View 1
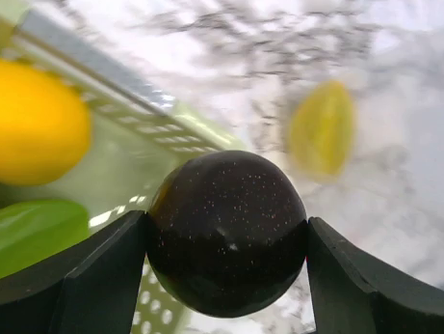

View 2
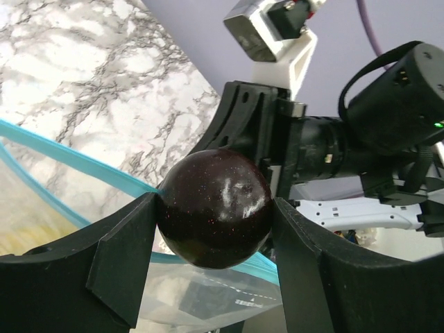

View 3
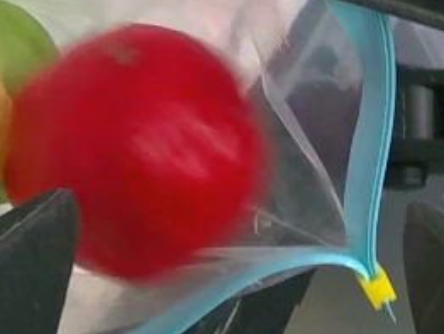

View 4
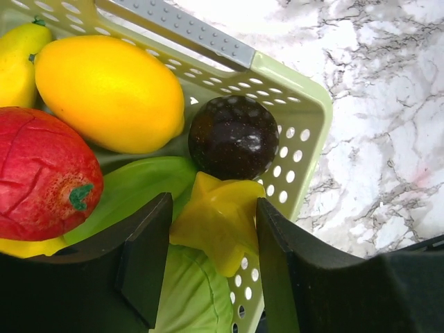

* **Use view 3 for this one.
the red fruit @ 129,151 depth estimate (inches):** 7
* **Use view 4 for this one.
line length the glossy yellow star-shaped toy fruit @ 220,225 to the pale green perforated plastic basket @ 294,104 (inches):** 4
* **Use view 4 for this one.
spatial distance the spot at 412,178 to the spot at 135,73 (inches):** 14
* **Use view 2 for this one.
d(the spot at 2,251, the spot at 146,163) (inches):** 9
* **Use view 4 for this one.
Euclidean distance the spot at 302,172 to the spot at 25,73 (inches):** 7
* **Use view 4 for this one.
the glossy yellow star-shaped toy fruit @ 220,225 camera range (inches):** 5
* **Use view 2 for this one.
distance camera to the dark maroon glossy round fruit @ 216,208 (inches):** 5
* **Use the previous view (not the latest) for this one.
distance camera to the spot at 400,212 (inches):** 27
